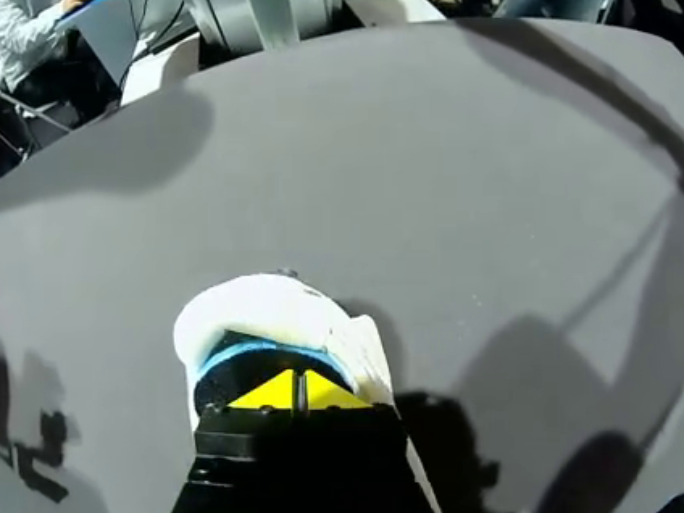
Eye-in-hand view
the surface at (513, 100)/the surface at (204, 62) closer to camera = the surface at (513, 100)
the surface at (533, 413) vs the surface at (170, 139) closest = the surface at (533, 413)
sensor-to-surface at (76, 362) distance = 206 millimetres
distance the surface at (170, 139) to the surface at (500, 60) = 347 millimetres
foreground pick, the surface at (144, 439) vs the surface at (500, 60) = the surface at (144, 439)
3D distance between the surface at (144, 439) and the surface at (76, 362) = 91 millimetres
